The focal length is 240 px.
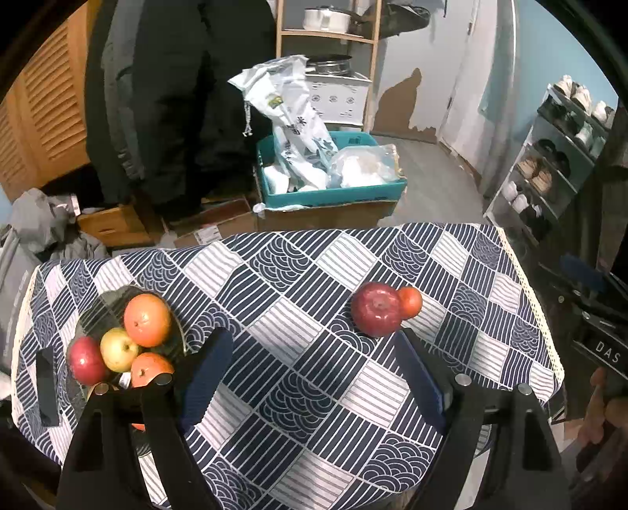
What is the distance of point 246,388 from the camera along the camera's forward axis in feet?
0.80

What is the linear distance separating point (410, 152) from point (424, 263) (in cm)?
138.1

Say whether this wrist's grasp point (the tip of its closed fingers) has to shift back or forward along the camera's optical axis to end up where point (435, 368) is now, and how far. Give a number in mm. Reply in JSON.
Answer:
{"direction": "back", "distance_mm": 53}

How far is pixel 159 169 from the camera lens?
438mm

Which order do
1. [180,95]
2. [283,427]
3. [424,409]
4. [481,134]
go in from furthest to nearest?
[481,134] > [180,95] > [283,427] > [424,409]

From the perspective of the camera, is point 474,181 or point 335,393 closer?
point 335,393

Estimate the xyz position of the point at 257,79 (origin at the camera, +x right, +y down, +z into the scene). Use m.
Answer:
(-0.111, -0.373, 0.369)

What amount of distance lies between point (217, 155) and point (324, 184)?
289 millimetres

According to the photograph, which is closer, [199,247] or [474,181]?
[199,247]

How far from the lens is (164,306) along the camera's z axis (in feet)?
0.82

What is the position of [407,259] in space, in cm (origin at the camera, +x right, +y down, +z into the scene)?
(16.2, -0.8, 38.9)

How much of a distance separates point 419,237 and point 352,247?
0.13 meters

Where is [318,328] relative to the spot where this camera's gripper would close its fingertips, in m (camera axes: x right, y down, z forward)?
(0.009, 0.051, 0.184)

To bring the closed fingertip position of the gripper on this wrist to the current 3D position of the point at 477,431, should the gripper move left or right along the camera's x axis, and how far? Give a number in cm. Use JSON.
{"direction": "right", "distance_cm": 4.8}

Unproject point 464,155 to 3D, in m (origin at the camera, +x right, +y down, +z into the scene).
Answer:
(1.133, -0.809, 1.391)

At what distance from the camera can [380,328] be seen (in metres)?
0.28

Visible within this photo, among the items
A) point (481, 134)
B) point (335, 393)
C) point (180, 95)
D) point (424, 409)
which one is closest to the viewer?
point (424, 409)

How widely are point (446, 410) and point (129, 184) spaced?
2.374 ft

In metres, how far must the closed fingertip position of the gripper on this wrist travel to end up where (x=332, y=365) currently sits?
0.18

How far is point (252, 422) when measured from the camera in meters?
0.22

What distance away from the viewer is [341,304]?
340mm

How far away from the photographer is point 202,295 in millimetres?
318

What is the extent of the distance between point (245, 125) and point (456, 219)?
106.8 cm

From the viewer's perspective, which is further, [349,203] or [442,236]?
[349,203]

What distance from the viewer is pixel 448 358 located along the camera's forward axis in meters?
0.30

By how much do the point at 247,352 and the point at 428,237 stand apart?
35.9 cm

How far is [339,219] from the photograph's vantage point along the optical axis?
0.58m
